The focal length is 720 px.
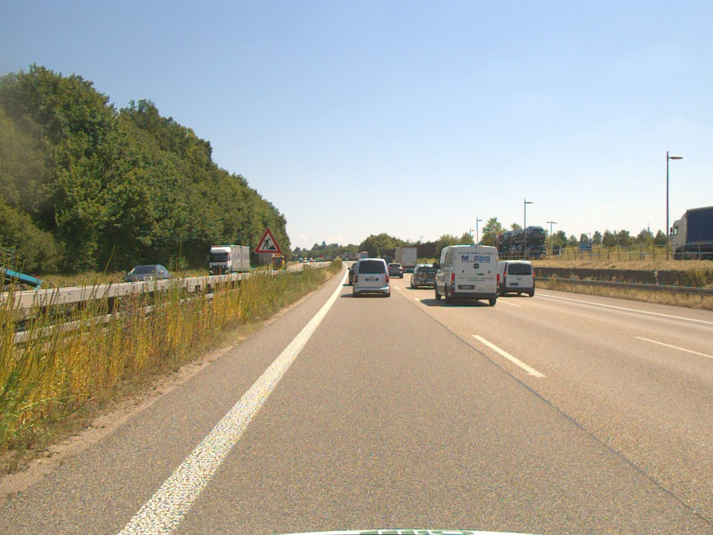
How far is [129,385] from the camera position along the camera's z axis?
29.6ft

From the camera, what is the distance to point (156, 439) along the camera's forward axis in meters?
6.39

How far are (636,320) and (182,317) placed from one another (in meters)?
14.1

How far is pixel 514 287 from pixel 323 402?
28.9m

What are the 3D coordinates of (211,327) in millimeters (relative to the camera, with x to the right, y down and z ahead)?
(-2996, 1178, 14994)

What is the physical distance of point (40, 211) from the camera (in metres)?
63.5

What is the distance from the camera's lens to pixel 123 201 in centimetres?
7429

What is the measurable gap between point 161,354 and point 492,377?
192 inches

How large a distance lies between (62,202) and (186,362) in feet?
194

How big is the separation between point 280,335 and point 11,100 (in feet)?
197

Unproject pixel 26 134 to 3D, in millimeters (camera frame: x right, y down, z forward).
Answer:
(-29806, -11416, 65968)

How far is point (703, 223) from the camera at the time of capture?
2069 inches

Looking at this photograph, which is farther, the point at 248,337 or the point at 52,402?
the point at 248,337

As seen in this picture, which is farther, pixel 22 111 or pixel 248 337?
pixel 22 111

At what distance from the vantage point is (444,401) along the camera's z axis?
8.22m

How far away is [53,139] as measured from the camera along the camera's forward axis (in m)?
68.8

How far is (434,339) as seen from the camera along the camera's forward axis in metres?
15.3

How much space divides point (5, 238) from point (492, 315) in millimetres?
43409

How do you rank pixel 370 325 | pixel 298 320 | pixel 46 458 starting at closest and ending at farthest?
pixel 46 458 → pixel 370 325 → pixel 298 320

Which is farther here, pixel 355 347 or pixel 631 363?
pixel 355 347

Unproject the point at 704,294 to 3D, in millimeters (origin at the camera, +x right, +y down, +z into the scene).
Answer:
(13900, 1008, 28363)

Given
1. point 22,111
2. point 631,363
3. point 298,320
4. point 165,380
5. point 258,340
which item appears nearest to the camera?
point 165,380

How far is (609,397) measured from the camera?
8.62 meters
